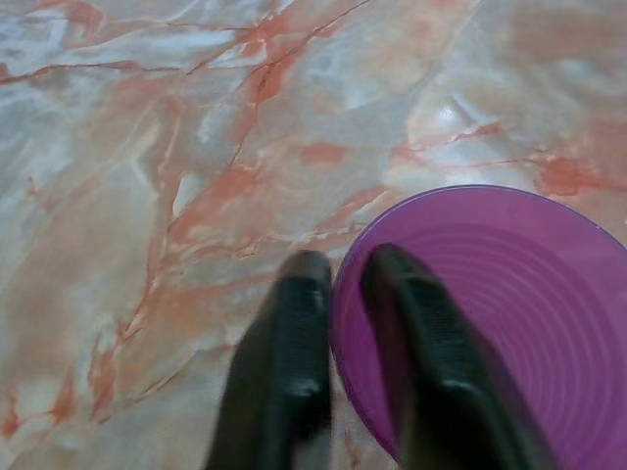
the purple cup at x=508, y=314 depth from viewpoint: 128 mm.
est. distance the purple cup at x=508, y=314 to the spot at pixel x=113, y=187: 215 mm.
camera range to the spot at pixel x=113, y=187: 230 mm.
